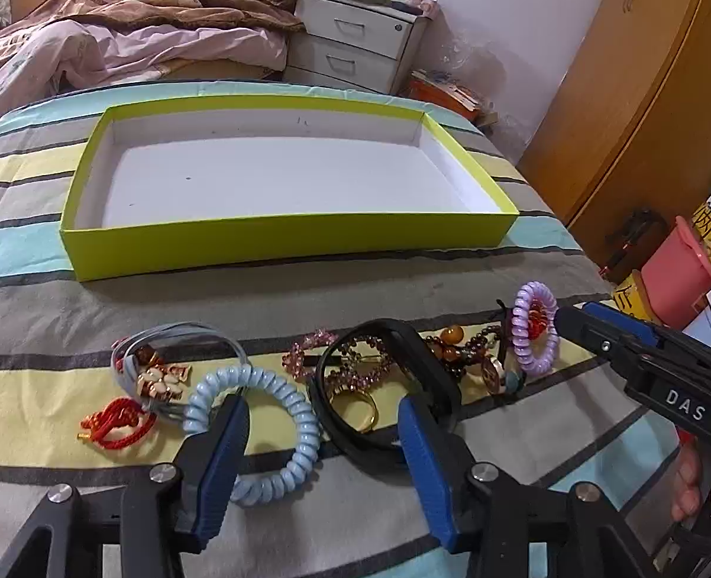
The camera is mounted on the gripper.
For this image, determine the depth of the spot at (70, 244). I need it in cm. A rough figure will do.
13 cm

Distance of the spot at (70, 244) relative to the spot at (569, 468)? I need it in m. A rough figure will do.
0.28 m

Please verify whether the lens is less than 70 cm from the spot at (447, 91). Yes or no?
no

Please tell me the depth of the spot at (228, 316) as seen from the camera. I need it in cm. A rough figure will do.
16 cm

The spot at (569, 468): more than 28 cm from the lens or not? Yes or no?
no

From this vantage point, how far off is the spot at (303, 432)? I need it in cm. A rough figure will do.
13 cm

